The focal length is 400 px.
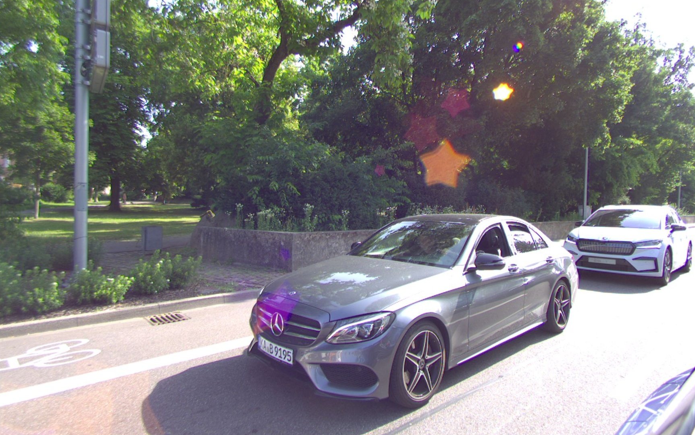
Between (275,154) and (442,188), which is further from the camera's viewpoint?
(442,188)

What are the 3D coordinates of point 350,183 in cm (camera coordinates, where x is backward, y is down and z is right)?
(-1089, -88, 7)

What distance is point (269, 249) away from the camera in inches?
335

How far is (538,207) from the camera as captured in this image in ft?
67.8

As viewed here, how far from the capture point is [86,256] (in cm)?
654

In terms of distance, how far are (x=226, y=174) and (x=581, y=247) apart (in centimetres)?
863

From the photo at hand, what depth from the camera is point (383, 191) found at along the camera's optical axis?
1304 centimetres

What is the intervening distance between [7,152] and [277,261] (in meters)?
22.6

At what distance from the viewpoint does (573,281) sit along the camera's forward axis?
8321 millimetres

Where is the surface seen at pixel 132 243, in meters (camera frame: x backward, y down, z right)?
(-11.85, 0.76, -6.52)

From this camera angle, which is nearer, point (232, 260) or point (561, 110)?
point (232, 260)

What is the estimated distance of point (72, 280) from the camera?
5544mm

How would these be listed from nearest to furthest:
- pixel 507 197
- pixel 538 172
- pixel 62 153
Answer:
pixel 507 197, pixel 538 172, pixel 62 153

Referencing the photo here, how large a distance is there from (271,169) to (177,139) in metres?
15.2

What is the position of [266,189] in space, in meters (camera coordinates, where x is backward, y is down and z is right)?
(-9.98, -0.68, -2.05)

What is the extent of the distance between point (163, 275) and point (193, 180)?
17.0m

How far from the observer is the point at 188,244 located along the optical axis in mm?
10993

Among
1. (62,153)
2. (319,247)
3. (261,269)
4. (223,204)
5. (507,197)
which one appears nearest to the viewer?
(261,269)

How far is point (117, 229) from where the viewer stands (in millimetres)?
17502

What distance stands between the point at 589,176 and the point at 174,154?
22.9 metres

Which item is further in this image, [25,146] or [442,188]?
[25,146]

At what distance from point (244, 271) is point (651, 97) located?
88.1 feet

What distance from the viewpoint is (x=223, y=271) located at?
792 cm
